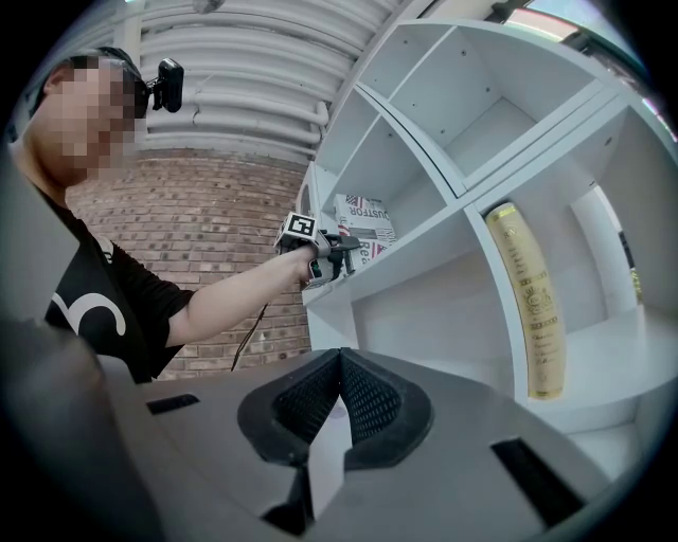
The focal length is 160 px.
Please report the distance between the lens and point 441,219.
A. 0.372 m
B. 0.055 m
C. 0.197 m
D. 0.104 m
C
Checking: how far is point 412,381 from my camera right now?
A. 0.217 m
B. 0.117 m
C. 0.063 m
C
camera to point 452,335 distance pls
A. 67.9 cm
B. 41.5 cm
B
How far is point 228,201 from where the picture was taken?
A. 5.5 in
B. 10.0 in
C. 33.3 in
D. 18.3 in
C
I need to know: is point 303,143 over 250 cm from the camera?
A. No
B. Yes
A
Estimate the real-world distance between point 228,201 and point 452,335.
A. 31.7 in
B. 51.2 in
B
